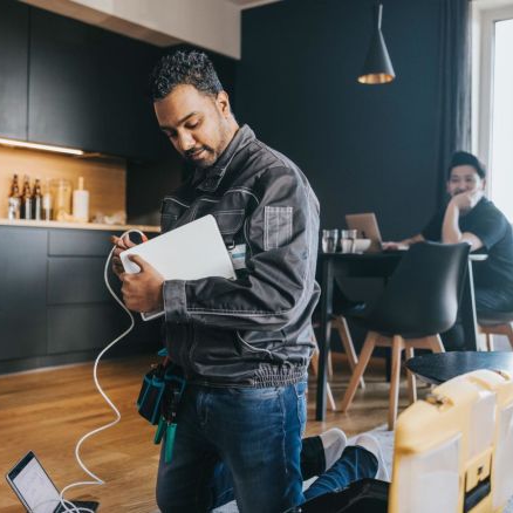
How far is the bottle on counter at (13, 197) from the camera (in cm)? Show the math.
Opposite edges: (14, 173), (14, 220)
Real span ~ 29.6 cm
Span in pixels = 220 - 173 = 47 px
Focal length ~ 730 px
Distance from the camera = focal length * real span / span in pixels = 730 * 29.6 / 47 = 459.7 cm
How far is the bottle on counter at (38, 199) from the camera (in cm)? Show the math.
Opposite edges: (37, 179), (37, 220)
Real span ~ 27.2 cm
Span in pixels = 220 - 179 = 41 px
Distance from the camera = focal length * real span / span in pixels = 730 * 27.2 / 41 = 484.3 cm
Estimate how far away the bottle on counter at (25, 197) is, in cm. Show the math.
Opposite edges: (26, 175), (26, 219)
Real span ~ 28.8 cm
Span in pixels = 219 - 175 = 44 px
Distance from the camera = focal length * real span / span in pixels = 730 * 28.8 / 44 = 477.8 cm
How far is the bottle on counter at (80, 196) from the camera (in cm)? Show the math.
Opposite edges: (80, 176), (80, 222)
Real span ~ 31.2 cm
Span in pixels = 222 - 176 = 46 px
Distance from the camera = focal length * real span / span in pixels = 730 * 31.2 / 46 = 495.1 cm
